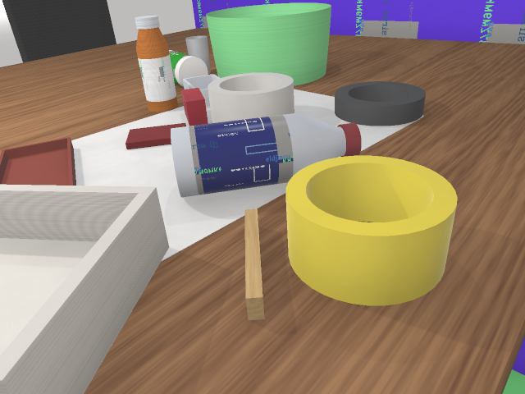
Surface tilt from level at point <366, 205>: 90 deg
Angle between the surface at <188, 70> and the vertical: 0 deg
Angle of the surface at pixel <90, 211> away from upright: 0 deg
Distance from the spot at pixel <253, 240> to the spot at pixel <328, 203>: 65 millimeters
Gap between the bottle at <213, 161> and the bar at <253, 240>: 42 millimeters
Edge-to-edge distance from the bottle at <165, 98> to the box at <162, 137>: 86 millimeters
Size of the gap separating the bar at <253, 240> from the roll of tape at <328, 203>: 19 millimeters
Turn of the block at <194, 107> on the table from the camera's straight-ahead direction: 13 deg
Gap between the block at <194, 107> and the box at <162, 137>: 9 millimeters
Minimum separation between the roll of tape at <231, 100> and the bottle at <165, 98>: 84 millimeters
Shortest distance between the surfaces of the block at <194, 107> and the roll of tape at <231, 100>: 6 millimeters
